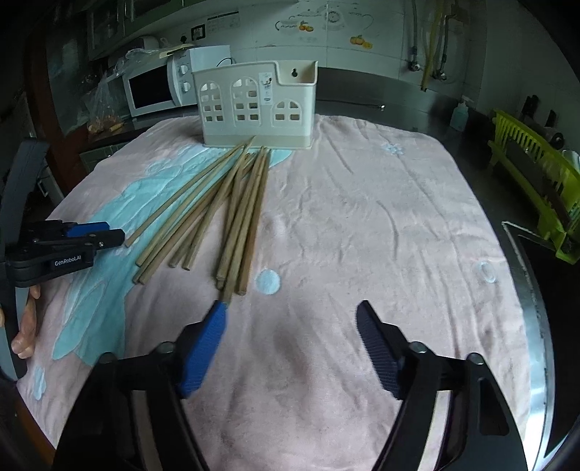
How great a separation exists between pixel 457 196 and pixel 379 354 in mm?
296

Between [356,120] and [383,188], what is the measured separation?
27.7 cm

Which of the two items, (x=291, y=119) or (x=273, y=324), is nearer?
(x=273, y=324)

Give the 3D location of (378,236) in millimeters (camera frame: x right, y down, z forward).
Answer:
(86, -10, 202)

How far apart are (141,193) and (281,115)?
235 mm

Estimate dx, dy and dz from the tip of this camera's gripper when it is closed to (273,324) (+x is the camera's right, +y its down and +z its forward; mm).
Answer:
(-12, 18, 21)

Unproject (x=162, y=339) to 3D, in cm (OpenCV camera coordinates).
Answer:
(-9.5, 7.0, 13.8)

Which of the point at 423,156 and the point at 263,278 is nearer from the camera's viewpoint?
the point at 263,278

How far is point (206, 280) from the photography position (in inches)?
6.83

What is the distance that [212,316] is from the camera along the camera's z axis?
0.100 metres

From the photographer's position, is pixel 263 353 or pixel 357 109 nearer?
pixel 263 353

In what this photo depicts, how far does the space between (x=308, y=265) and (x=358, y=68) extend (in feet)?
3.286

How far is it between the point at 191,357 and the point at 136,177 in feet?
1.156

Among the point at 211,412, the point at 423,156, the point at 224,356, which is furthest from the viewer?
the point at 423,156

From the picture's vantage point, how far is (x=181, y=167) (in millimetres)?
307

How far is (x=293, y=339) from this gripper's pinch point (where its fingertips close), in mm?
29

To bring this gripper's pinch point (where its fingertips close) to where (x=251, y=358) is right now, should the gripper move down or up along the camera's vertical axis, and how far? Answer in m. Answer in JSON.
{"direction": "down", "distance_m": 0.038}

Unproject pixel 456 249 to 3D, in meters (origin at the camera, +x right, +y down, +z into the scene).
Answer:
(0.178, 0.003, 0.190)

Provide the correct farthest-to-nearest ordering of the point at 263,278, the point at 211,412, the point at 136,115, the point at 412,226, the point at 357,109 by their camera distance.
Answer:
the point at 136,115, the point at 357,109, the point at 412,226, the point at 263,278, the point at 211,412

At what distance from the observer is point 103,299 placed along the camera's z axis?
15.7 centimetres

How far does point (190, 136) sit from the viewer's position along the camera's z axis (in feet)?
1.305

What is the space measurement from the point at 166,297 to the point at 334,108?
673 mm

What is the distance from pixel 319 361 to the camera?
131mm

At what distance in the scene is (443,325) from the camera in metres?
0.140

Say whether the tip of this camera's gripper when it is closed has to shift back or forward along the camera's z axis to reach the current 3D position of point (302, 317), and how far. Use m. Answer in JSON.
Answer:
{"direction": "forward", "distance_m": 0.023}

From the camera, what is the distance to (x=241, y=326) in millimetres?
148

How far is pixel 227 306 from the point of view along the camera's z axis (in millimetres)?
156
